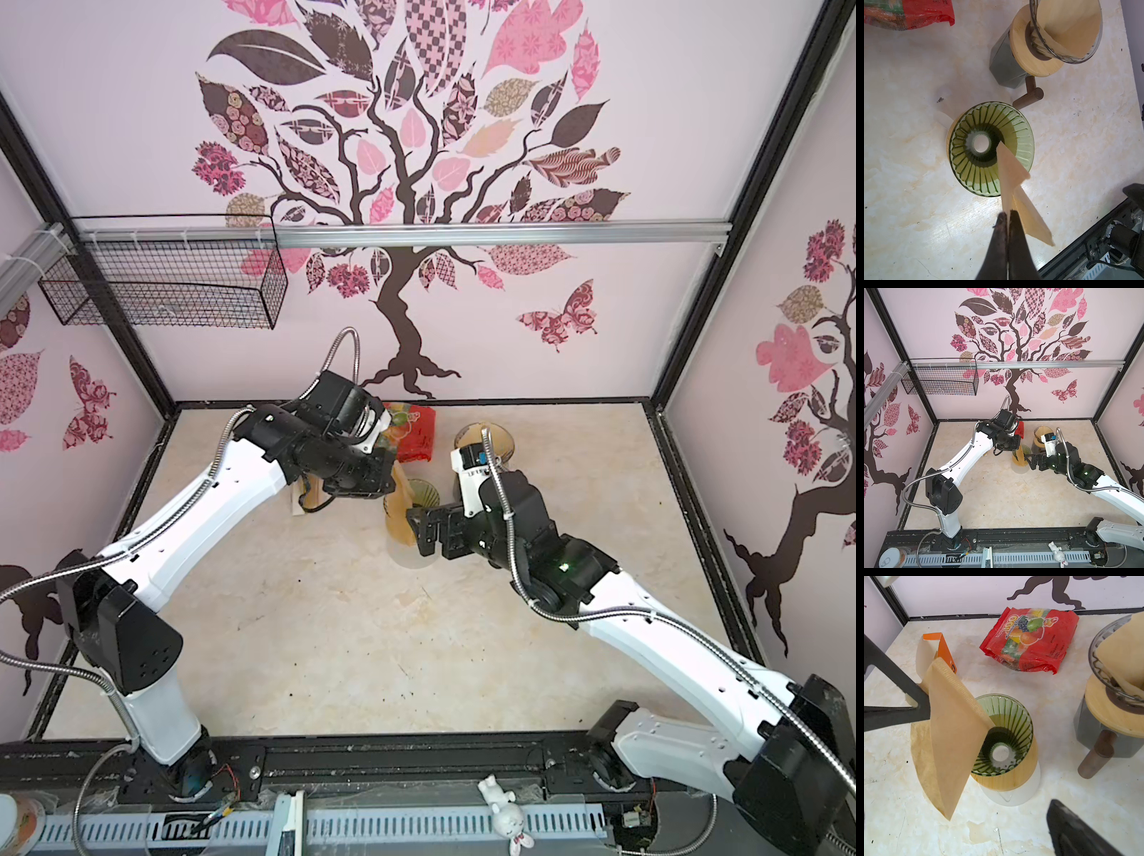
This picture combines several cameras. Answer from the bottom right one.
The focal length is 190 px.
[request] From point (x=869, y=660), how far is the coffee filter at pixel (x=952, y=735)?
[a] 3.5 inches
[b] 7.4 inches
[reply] [a]
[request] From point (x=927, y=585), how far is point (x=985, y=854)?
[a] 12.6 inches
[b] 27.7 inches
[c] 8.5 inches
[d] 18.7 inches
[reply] [b]
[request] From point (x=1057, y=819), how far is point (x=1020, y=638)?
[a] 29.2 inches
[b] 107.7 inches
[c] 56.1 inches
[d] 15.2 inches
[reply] [d]
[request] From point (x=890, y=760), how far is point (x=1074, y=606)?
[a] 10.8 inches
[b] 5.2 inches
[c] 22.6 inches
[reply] [c]
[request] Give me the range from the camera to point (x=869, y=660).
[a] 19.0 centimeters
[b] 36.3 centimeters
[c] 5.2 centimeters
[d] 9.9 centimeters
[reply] [d]
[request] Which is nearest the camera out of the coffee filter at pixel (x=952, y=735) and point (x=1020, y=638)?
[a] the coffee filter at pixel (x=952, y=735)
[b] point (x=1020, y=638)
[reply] [a]
